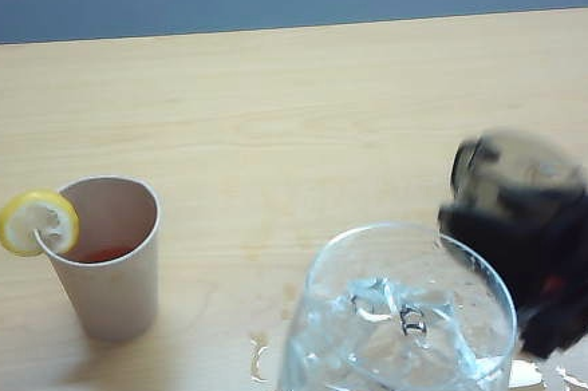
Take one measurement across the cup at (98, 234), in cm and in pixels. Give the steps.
True size: about 10.6 cm
Endpoints: (95, 337), (100, 177)
Apparent size = sqrt((100 - 95)^2 + (337 - 177)^2) = 160 px
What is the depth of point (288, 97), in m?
0.617
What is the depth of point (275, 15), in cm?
150.3
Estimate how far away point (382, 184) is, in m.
0.525
